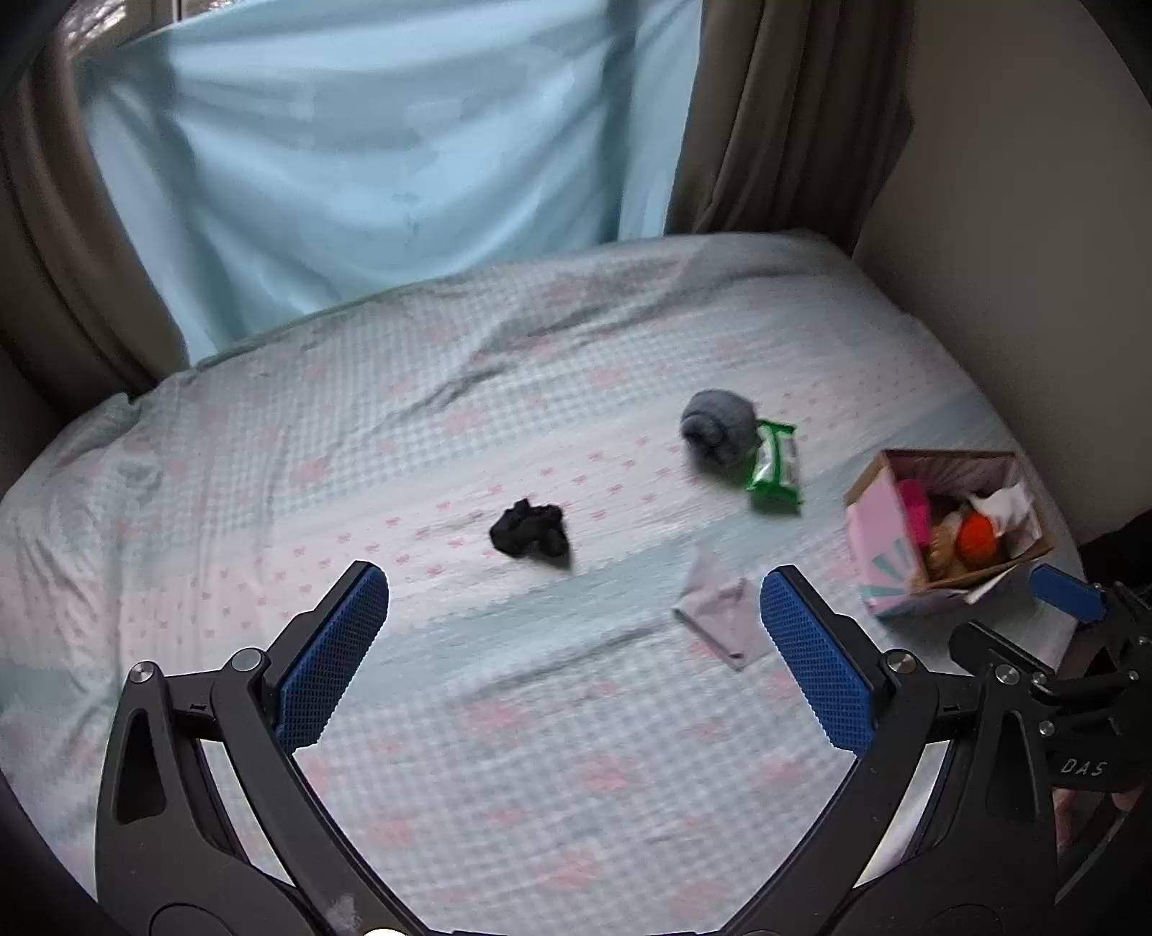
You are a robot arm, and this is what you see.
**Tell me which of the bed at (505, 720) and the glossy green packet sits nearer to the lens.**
the bed

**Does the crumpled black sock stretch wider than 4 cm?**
yep

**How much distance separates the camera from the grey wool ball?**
approximately 47.7 cm

